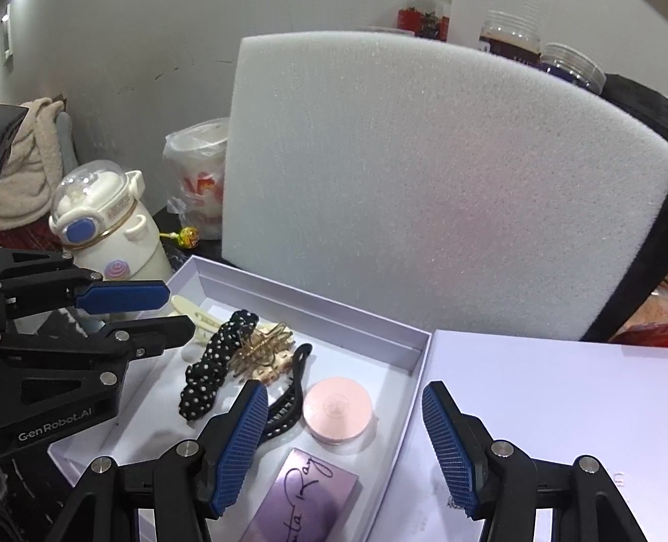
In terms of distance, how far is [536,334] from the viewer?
0.183 metres

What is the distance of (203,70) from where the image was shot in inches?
17.98

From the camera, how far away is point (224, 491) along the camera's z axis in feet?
0.207

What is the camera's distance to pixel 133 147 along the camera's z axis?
677mm

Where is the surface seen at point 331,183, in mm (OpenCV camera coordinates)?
(-2, -67, 234)

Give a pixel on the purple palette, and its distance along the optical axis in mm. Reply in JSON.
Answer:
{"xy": [301, 512], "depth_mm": 157}

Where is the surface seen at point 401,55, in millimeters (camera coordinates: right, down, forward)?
(40, -137, 162)

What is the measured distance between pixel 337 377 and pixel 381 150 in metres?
0.165

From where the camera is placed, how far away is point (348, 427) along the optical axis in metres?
0.198

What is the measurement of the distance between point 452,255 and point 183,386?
0.238m

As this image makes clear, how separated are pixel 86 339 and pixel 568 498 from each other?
0.173 metres

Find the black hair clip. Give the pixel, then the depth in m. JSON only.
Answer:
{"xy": [287, 398], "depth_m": 0.218}

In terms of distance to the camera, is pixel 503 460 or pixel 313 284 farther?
pixel 313 284

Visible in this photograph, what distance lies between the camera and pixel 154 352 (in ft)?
0.422

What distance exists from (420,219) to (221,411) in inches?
8.19

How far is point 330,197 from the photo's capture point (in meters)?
0.240

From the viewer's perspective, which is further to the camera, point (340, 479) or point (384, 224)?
point (384, 224)

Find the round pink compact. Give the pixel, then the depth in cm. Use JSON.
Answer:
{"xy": [336, 408], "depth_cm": 20.7}

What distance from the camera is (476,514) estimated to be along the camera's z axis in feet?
0.178

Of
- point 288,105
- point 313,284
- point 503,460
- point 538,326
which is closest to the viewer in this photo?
point 503,460
